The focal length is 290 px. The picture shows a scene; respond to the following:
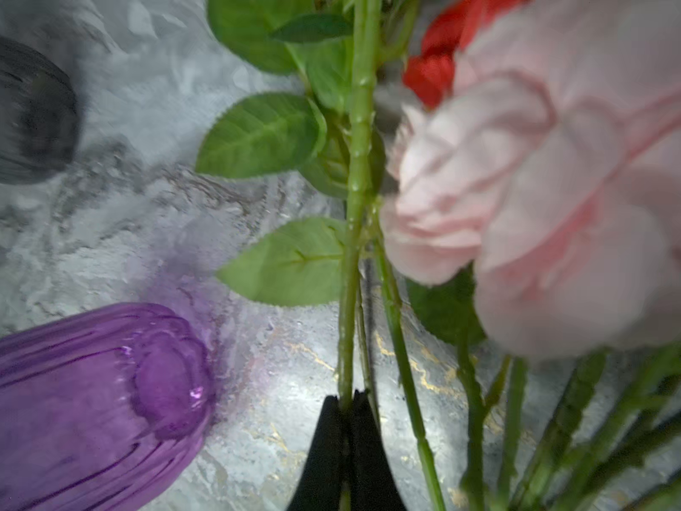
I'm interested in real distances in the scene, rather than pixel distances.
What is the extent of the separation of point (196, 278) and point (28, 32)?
0.957 feet

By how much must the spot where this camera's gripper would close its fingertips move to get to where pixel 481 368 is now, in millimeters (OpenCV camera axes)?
(61, -1, 33)

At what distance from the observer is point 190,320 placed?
19.5cm

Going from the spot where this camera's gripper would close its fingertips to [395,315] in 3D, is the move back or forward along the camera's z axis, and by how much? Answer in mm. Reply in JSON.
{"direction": "forward", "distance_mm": 45}

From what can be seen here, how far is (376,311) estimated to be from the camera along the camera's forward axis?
14.7 cm

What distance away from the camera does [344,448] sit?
0.237 ft

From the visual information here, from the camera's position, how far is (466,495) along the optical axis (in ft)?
0.437

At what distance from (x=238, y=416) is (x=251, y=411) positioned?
10mm

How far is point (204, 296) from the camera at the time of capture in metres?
0.191

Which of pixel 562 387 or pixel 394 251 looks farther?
pixel 562 387

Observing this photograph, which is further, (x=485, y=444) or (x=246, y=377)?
(x=246, y=377)

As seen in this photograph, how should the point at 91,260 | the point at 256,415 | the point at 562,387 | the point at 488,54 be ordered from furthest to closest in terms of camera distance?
the point at 91,260, the point at 256,415, the point at 562,387, the point at 488,54

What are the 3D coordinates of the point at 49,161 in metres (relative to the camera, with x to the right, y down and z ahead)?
(-0.241, -0.073, 0.241)

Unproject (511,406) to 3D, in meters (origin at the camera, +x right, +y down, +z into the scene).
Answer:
(0.075, 0.061, 0.124)

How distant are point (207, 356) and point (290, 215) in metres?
0.102

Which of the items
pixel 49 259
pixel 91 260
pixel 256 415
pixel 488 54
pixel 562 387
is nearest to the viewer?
pixel 488 54

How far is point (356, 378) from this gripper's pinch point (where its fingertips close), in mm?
57

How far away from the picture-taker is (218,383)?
18.6cm

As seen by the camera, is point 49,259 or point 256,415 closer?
point 256,415

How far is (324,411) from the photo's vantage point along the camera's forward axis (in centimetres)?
7.9

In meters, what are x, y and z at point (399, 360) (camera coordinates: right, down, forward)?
(0.029, 0.047, 0.139)

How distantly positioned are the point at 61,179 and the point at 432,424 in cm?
33.3

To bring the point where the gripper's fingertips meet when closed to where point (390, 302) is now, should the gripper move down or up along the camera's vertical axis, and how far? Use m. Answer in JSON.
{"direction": "up", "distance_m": 0.028}

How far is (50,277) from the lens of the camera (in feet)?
0.835

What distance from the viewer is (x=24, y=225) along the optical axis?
27.0 cm

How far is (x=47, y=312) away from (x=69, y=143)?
0.139 meters

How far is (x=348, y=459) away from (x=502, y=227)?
6.1cm
